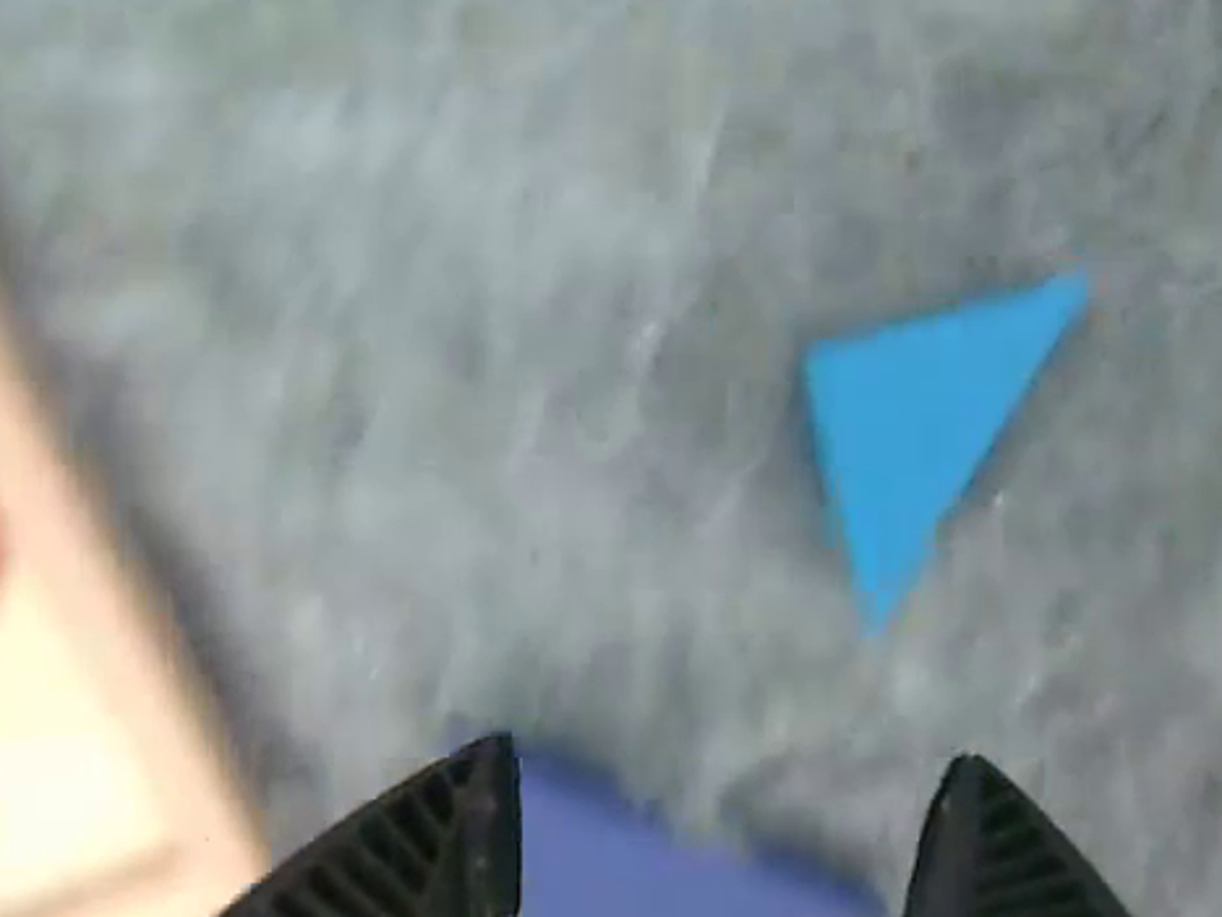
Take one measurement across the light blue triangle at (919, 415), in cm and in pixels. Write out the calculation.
Physical size ~ 2.6 cm
Opposite edges: (811, 347), (985, 457)
Size in pixels = sqrt((985 - 811)**2 + (457 - 347)**2) = 206 px
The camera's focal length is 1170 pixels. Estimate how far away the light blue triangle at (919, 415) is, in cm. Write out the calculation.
Depth = focal length * physical size / size in pixels = 1170 * 2.6 / 206 = 14.8 cm
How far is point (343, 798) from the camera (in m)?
0.168
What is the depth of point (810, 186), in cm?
14.2
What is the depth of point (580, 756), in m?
0.165
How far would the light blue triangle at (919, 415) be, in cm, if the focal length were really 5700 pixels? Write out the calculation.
Depth = focal length * physical size / size in pixels = 5700 * 2.6 / 206 = 71.9 cm
